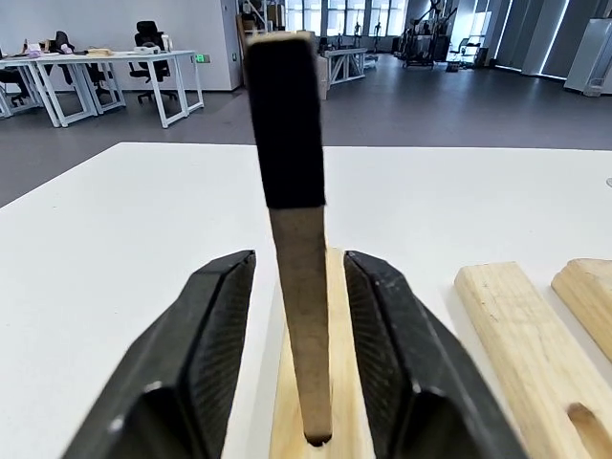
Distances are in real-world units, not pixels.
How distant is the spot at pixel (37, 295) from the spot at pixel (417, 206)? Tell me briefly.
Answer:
Around 12.9in, point to point.
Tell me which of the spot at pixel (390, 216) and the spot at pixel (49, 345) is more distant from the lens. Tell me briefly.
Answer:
The more distant is the spot at pixel (390, 216).
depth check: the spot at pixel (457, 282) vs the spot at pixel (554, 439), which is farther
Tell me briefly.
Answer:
The spot at pixel (457, 282) is the farther one.
